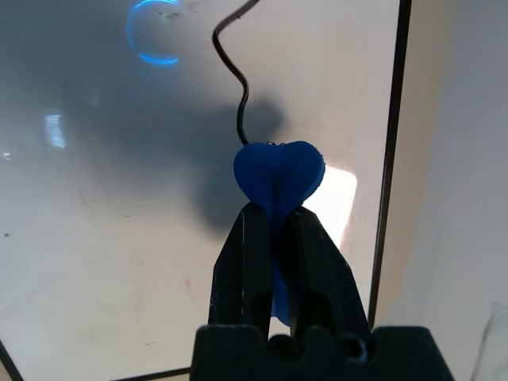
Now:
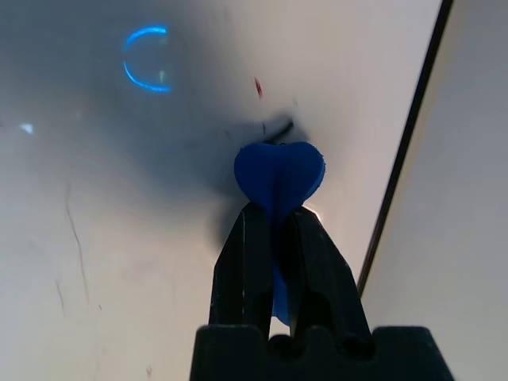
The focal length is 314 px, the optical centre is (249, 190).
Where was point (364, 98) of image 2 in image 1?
out of view
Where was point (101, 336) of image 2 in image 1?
[133, 251]
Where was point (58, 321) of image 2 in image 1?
[89, 238]
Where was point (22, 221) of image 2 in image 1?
[31, 132]
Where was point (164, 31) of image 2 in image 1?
out of view
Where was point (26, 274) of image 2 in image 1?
[48, 190]
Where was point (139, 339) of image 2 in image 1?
[170, 250]
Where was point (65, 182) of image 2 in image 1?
[62, 82]
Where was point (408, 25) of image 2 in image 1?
out of view
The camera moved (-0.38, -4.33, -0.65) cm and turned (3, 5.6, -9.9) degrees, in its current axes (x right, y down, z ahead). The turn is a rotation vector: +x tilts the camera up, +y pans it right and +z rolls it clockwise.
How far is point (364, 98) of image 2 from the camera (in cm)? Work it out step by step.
In image 1: out of view, so can't triangulate
Depth by eye: about 12.6 cm
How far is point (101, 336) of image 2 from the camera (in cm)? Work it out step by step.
In image 1: (133, 251)
Lens distortion: small
With the camera's turn undone = (133, 251) rotated by (-3, -5.6, 9.9) degrees = (85, 246)
Shift in y = 246 - 336 = -90 px
Pixels from centre = 246 - 190 = 56 px
Depth = (focal length * move down - pixels from centre * move ahead) / shift = (314 * (-4.33) - 56 * (-0.65)) / (-90) = (-1359.62 - (-36.4)) / (-90) = -1323.22 / (-90) = 14.7 cm
